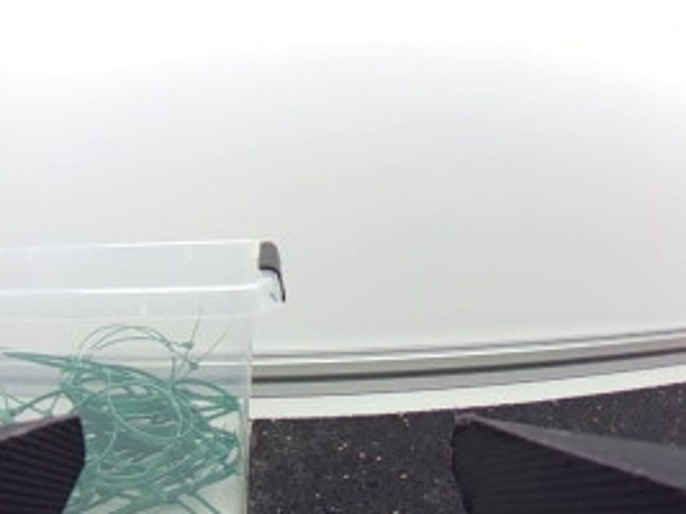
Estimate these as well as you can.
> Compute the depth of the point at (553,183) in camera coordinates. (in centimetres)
Roughly 65.0 centimetres from the viewpoint.
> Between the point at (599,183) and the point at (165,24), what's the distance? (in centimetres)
Just about 53.0 centimetres.
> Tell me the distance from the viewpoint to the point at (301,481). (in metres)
Looks like 0.403 metres.
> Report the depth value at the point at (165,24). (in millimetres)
Estimated at 558 millimetres.
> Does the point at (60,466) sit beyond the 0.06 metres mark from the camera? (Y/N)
Y
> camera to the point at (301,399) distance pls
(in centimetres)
58.6 centimetres or so.
